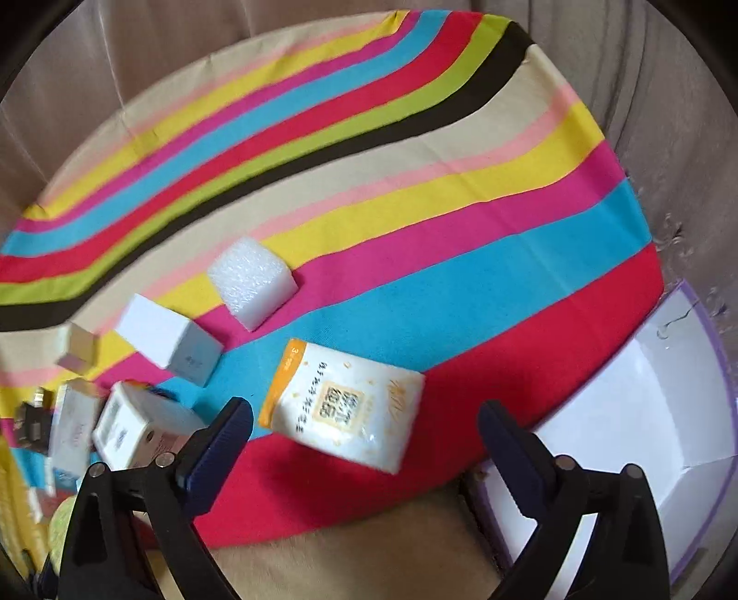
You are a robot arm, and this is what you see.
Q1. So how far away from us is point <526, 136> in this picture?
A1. I'd estimate 216 millimeters.

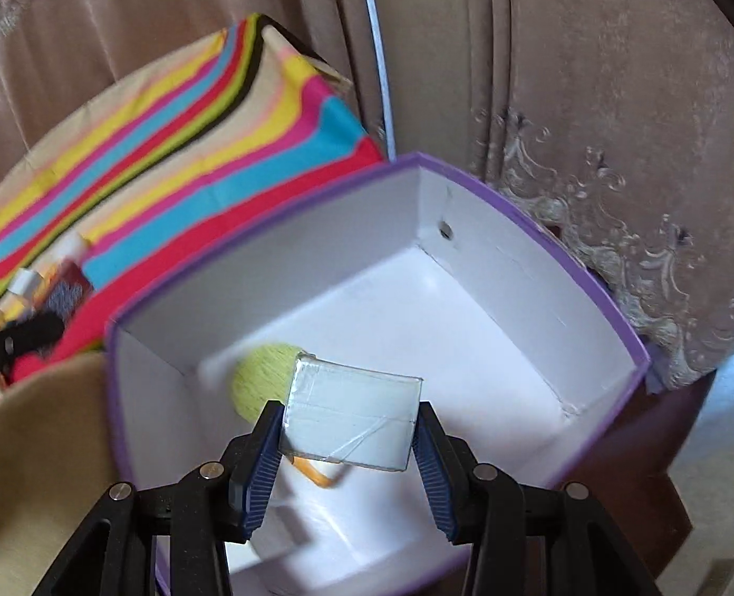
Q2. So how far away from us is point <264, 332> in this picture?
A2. I'd estimate 297 millimeters.

